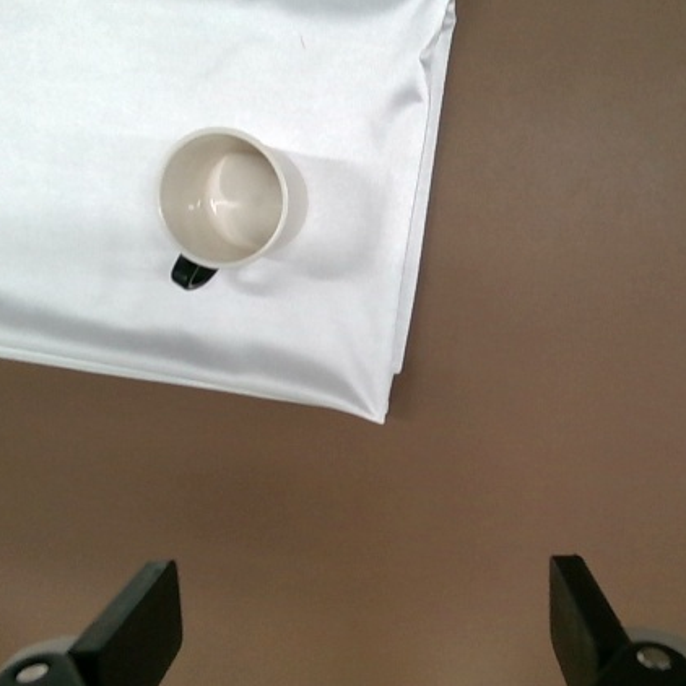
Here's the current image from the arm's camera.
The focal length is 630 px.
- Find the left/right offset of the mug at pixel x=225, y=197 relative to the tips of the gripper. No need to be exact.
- Left: 14 cm
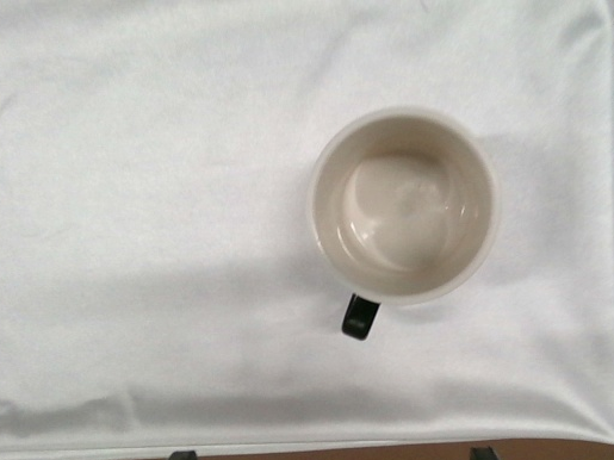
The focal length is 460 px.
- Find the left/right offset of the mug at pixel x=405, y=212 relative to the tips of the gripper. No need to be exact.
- Right: 4 cm
